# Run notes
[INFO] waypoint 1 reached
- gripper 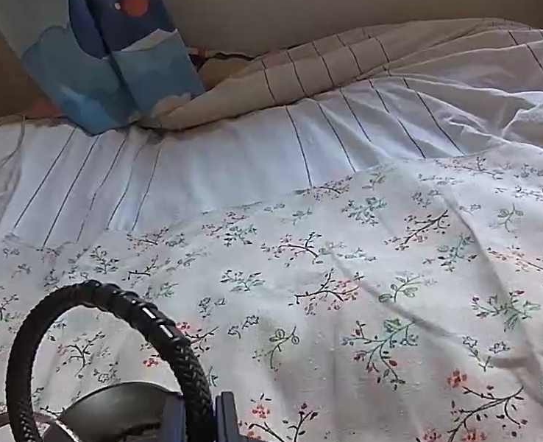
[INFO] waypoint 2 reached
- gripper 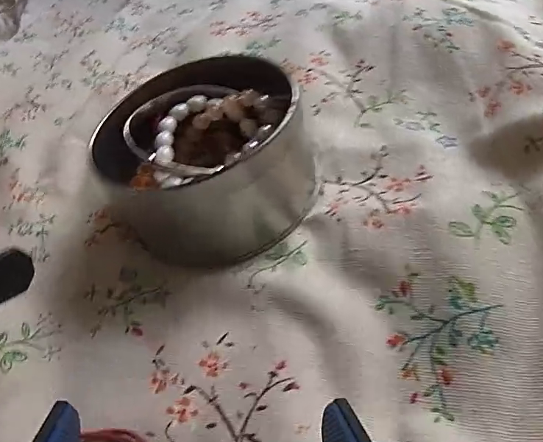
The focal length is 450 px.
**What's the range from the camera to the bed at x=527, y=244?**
Depth: 149mm.

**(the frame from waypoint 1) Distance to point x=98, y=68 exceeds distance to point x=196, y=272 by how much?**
Roughly 413mm.

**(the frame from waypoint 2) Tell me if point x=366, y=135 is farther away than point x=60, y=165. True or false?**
False.

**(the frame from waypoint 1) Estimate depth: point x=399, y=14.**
Around 889mm.

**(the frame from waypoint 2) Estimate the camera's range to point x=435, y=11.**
263mm.

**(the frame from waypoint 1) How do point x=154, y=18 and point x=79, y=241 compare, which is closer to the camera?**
Point x=79, y=241 is in front.

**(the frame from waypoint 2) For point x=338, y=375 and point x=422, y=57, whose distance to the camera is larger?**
I'd go with point x=422, y=57.

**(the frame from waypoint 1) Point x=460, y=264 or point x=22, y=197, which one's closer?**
That would be point x=460, y=264.

